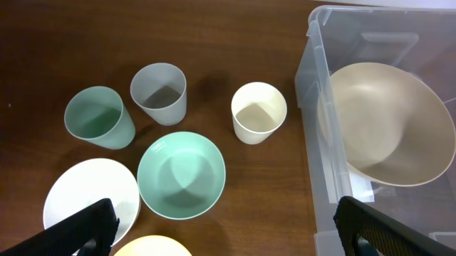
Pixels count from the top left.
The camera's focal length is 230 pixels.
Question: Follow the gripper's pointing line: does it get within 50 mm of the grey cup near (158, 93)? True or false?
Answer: false

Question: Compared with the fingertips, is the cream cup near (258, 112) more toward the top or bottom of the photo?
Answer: top

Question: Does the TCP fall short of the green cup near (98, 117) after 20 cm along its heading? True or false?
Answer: true

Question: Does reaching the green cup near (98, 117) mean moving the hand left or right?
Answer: left

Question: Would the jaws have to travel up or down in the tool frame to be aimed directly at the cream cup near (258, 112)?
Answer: down

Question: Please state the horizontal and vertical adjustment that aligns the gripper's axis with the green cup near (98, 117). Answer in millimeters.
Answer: 204 mm left and 71 mm down

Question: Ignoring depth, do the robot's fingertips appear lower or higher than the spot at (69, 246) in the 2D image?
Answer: higher

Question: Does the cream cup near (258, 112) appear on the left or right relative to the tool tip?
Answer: right

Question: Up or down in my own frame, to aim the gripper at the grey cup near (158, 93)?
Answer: down

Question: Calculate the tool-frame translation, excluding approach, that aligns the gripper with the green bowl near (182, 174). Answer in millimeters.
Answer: 72 mm left and 150 mm down

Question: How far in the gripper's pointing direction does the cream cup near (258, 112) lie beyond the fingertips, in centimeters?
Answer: 28.8 cm

